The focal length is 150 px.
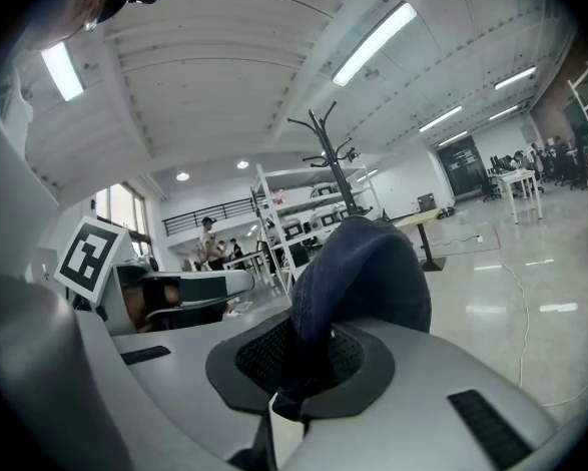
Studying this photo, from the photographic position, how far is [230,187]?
18.174 ft

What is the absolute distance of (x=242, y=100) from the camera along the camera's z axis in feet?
4.912

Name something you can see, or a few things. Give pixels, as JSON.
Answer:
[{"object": "cap", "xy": [364, 267]}]

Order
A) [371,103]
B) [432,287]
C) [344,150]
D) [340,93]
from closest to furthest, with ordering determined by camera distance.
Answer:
1. [432,287]
2. [340,93]
3. [371,103]
4. [344,150]

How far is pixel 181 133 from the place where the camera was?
1.583 meters

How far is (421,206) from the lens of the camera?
4.236 m

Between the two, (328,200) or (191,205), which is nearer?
(328,200)

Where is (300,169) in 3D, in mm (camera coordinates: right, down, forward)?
(73, -854, 1870)

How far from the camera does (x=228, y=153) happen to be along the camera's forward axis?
2081mm

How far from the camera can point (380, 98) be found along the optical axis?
189.8 centimetres

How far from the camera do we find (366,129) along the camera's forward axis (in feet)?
9.542

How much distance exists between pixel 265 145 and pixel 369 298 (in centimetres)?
275.7

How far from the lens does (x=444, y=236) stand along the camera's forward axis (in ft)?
7.646

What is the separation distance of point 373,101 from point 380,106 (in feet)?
0.961

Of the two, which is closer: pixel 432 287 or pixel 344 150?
pixel 432 287

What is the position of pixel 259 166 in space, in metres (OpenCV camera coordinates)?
(-0.402, -0.794, 1.651)

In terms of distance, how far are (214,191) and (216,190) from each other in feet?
0.304

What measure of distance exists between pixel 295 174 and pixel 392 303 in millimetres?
2004
